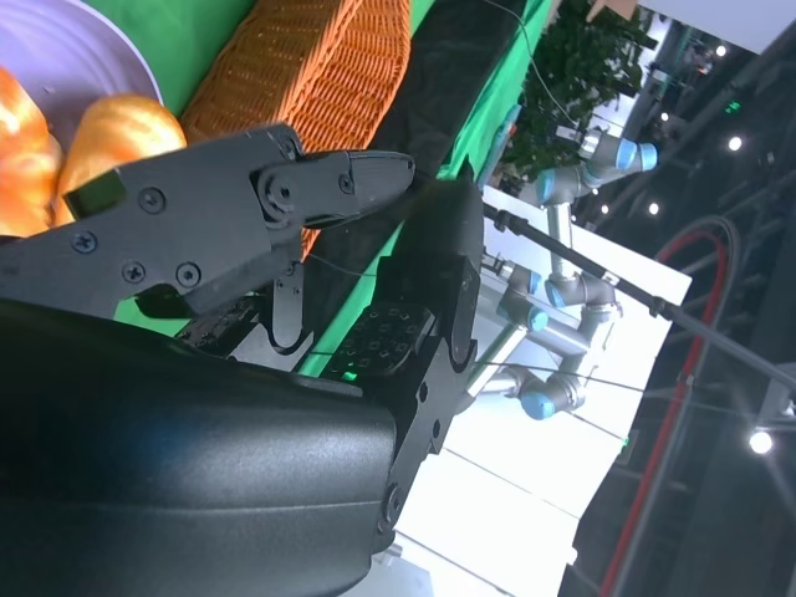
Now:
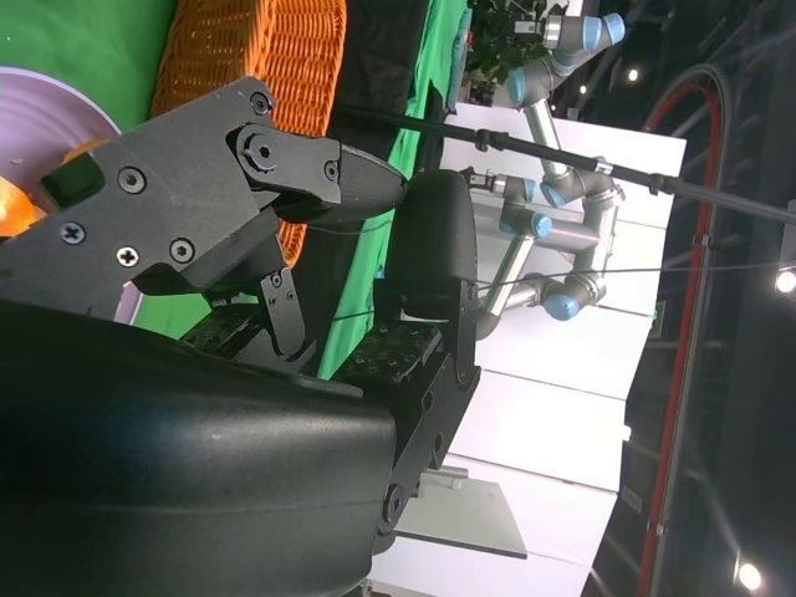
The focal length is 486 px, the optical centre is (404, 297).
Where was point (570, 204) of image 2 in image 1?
[569, 308]
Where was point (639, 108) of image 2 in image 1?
[653, 240]
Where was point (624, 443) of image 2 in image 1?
[568, 566]
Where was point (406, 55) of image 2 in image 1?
[450, 125]
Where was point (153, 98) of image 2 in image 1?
[203, 80]
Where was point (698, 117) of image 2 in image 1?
[706, 262]
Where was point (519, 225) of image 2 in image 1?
[516, 314]
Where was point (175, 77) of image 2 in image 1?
[231, 68]
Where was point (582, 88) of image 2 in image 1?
[604, 208]
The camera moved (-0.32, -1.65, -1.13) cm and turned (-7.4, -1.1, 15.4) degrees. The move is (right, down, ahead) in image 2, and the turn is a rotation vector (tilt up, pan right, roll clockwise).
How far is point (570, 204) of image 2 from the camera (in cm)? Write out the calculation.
Same point in image 1: (569, 308)
Lens distortion: small
Corrected for the turn = (569, 308) rotated by (7.4, 1.1, -15.4) degrees = (570, 199)
Shift in y = 199 - 204 = -5 px, too small to triangulate
Depth by eye: about 178.7 cm
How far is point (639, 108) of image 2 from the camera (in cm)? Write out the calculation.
Same point in image 1: (653, 240)
Lens distortion: small
Corrected for the turn = (653, 240) rotated by (7.4, 1.1, -15.4) degrees = (639, 106)
Shift in y = 106 - 108 = -2 px, too small to triangulate
Depth by eye: about 517.3 cm
